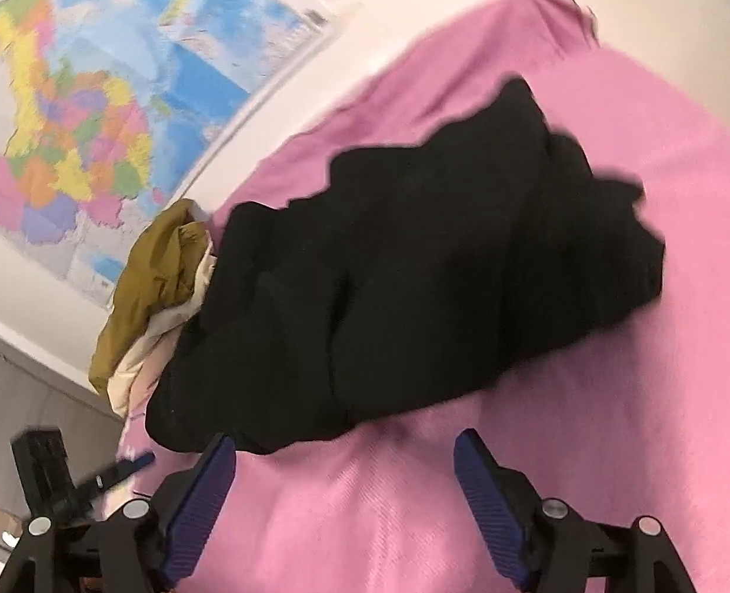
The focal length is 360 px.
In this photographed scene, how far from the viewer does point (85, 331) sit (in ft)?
3.178

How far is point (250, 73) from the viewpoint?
41.7 centimetres

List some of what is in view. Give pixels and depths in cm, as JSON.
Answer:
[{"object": "wall map", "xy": [105, 115], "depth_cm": 43.2}]

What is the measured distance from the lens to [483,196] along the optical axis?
132 mm

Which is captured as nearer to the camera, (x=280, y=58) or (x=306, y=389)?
(x=306, y=389)

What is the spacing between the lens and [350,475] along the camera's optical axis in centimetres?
17.4

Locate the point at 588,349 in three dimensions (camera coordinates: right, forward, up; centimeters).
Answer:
(9.1, 12.5, -1.8)

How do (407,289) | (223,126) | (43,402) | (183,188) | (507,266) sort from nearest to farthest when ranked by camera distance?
(507,266), (407,289), (223,126), (183,188), (43,402)

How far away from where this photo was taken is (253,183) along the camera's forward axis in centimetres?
55.0

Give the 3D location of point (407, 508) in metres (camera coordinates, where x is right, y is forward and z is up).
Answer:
(0.021, 0.142, -0.095)

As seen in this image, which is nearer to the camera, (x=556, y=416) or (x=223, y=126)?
(x=556, y=416)

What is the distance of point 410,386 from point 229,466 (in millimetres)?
76

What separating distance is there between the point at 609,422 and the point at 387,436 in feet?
0.356

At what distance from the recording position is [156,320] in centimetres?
46.8

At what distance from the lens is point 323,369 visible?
6.75 inches

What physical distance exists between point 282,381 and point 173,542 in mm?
133

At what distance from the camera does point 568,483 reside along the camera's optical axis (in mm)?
101

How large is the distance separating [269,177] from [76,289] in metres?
0.734
